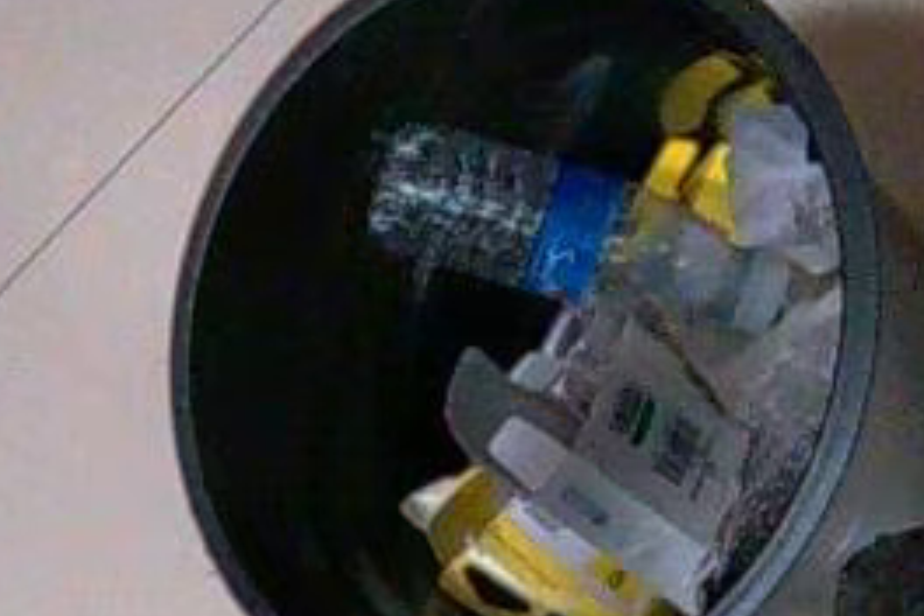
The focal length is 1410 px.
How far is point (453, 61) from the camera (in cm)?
52.6
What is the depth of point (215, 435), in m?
0.533
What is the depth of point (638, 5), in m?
0.491
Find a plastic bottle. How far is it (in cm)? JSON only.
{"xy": [533, 222], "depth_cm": 53.0}
